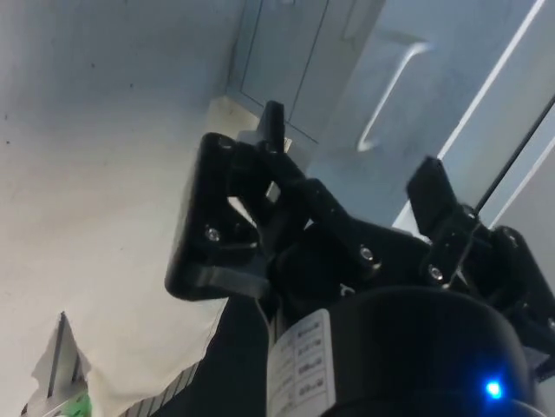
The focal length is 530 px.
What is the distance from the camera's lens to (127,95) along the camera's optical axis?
523 mm

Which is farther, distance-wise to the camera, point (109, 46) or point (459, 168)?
point (459, 168)

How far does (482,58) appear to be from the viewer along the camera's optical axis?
0.873 ft

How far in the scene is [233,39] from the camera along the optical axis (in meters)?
0.603

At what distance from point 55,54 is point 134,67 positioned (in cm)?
8.9

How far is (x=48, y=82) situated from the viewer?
441 mm

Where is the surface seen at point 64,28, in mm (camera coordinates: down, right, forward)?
(-151, -171, 424)

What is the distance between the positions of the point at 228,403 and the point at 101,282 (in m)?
0.688

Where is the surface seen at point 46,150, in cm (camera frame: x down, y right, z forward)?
(-6.1, -21.2, 48.4)

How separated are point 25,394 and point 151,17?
514 mm

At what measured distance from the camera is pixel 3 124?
0.432 metres

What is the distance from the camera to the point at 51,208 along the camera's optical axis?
1.752ft

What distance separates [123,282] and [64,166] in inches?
10.29

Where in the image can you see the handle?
(386, 95)

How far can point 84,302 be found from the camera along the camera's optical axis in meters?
0.686

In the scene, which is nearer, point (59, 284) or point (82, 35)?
point (82, 35)

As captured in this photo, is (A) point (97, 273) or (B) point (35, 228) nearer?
(B) point (35, 228)

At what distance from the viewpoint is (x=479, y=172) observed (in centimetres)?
50.9
